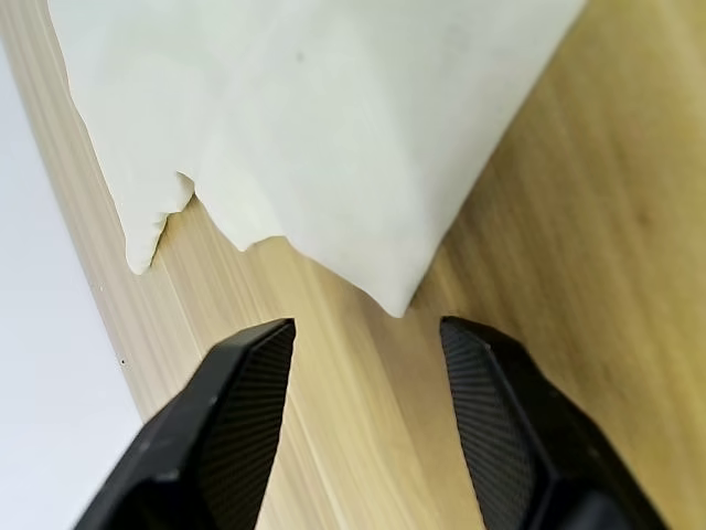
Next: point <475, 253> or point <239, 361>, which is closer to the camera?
Point <239, 361>.
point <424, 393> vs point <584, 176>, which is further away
Point <424, 393>.
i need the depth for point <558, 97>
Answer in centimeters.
About 7.2 cm.
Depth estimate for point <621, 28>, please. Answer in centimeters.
About 6.4 cm.
